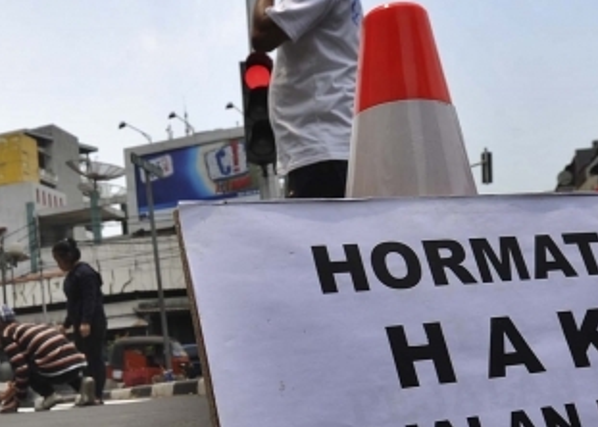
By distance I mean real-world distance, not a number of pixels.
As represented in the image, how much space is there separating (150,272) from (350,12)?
36170 millimetres

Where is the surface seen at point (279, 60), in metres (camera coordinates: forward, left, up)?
(3.26, 0.06, 0.56)

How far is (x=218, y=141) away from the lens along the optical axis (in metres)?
44.6

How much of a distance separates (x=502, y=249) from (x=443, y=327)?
248 millimetres

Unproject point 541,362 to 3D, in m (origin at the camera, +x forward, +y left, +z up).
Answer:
(1.62, -0.47, -0.29)

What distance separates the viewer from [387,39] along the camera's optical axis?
2.47 meters

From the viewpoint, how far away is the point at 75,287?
8052 mm

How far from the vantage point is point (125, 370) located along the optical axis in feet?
58.2

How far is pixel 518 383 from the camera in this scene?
1584 millimetres

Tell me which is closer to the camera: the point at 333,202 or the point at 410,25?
the point at 333,202

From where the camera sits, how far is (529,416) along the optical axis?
1547 millimetres

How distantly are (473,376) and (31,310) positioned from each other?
39.7 metres

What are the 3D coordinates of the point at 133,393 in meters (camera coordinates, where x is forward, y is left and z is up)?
(11.37, 2.13, -2.34)

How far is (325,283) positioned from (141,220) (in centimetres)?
4249

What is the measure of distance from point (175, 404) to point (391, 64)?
434 centimetres

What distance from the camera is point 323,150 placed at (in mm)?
3051

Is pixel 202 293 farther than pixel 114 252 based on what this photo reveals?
No

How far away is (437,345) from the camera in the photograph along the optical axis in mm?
1589

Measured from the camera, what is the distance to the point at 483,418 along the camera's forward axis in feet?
5.00

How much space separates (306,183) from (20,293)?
127 feet

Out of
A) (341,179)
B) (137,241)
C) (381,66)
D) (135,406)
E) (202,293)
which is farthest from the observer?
(137,241)

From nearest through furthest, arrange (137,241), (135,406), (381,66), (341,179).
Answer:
(381,66) → (341,179) → (135,406) → (137,241)

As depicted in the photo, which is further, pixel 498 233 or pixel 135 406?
pixel 135 406
